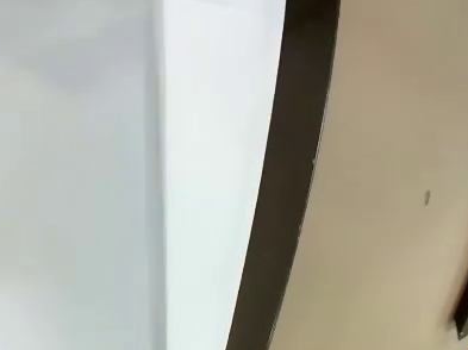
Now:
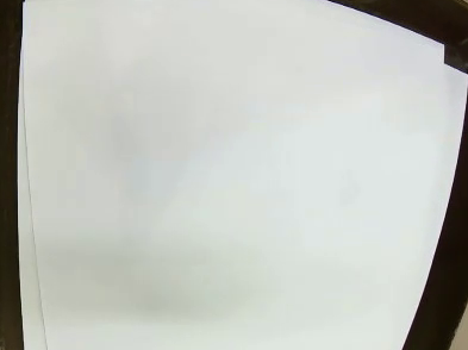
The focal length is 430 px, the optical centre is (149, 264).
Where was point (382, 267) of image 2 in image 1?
[207, 168]
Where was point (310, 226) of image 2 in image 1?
[117, 134]
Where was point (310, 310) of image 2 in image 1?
[134, 218]
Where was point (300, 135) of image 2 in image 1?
[94, 45]
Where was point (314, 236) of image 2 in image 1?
[124, 143]
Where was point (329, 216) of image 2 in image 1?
[136, 121]
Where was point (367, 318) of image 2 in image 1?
[200, 222]
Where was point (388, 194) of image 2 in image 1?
[201, 95]
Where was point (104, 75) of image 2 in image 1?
out of view
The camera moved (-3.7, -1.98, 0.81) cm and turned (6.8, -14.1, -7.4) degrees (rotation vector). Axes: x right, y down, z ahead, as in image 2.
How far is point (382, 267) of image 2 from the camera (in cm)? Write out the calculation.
Match in image 1: (207, 168)
Lens distortion: too large to triangulate
Estimated depth ≈ 21.9 cm
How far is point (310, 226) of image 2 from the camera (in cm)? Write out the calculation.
Match in image 1: (117, 134)
Lens distortion: too large to triangulate
Estimated depth ≈ 20.2 cm
